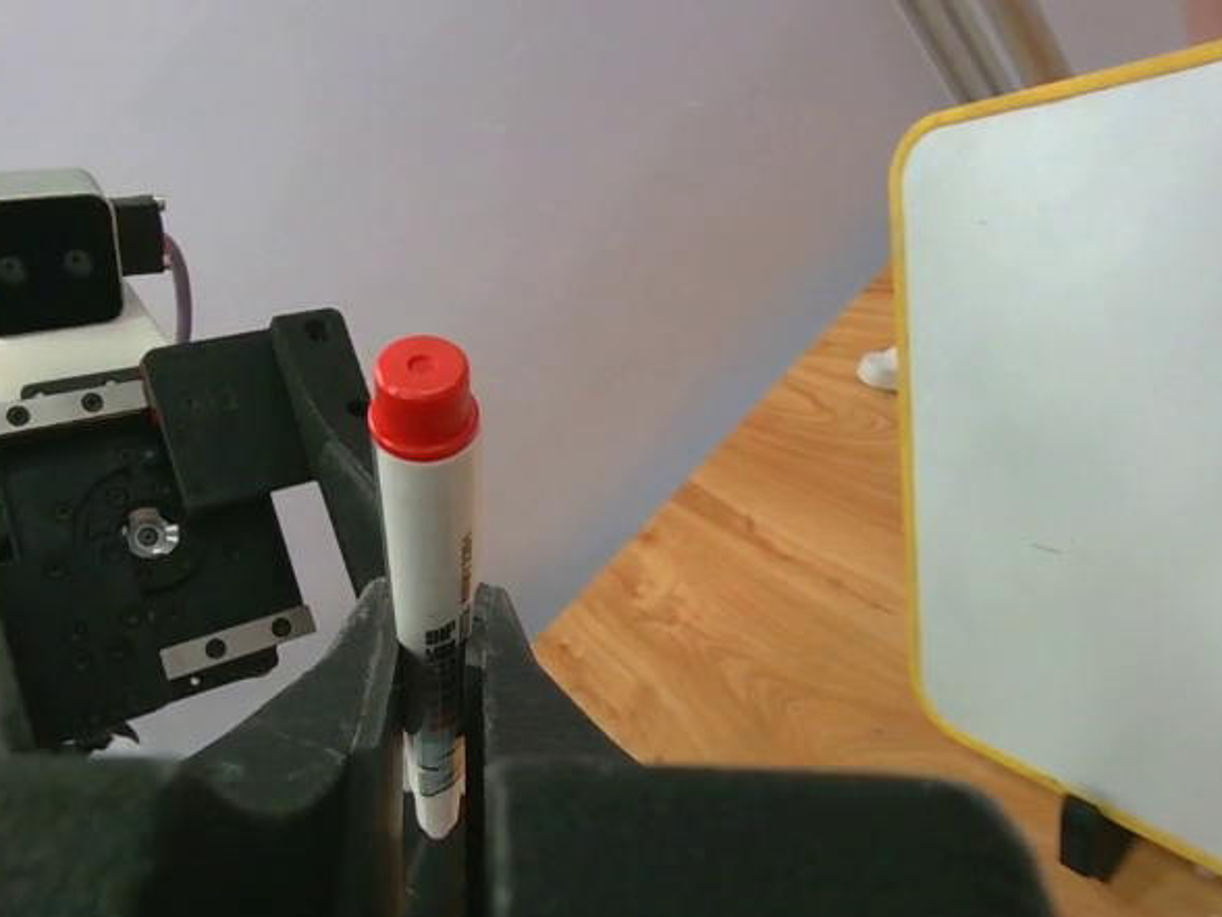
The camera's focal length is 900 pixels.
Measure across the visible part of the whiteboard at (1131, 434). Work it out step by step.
Actual size: about 27.3 cm
Opposite edges: (1131, 69), (1131, 824)
Apparent size = 824 - 69 = 755 px
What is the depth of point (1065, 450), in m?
0.333
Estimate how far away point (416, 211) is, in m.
0.712
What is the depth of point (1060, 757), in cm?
36.5
